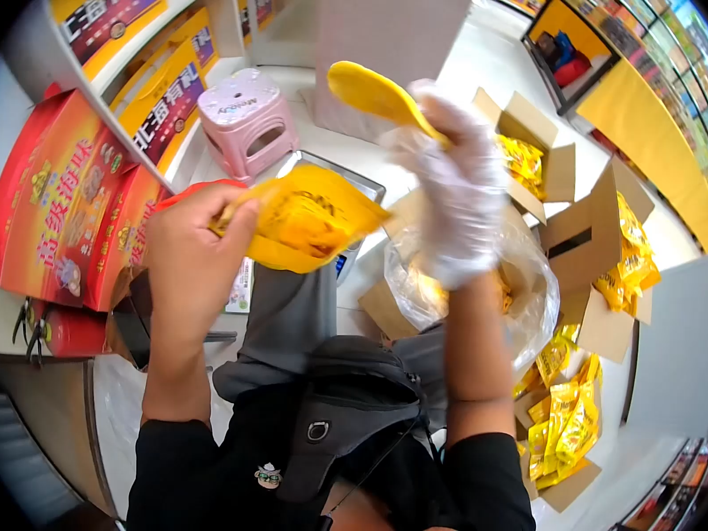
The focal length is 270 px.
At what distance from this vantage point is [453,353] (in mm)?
270

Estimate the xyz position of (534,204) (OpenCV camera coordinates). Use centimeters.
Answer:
(60.3, -20.3, 75.6)

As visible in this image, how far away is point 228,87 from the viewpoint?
0.65 m

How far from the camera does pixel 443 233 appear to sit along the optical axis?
0.621 feet

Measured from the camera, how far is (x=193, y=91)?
699 millimetres

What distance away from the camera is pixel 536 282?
739mm

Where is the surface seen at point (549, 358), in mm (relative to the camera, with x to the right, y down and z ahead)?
(741, 359, 801)

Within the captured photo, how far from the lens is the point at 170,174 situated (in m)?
0.73

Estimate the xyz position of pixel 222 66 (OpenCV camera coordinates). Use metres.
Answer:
(-0.597, -0.884, 0.877)

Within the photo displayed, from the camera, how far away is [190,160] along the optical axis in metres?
0.83

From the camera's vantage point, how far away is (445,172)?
0.535 feet

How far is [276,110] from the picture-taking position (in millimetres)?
701
